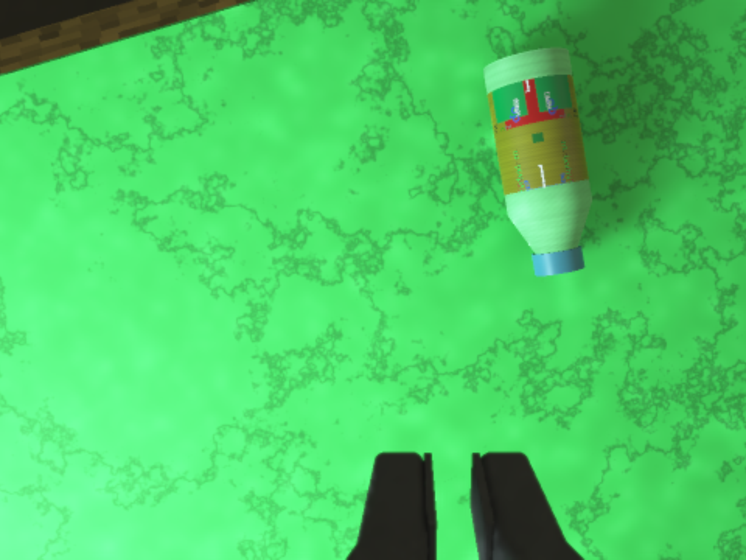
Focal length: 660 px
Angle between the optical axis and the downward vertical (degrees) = 4°
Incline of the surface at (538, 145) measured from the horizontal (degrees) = 17°
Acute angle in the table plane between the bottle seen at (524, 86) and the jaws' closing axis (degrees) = 79°
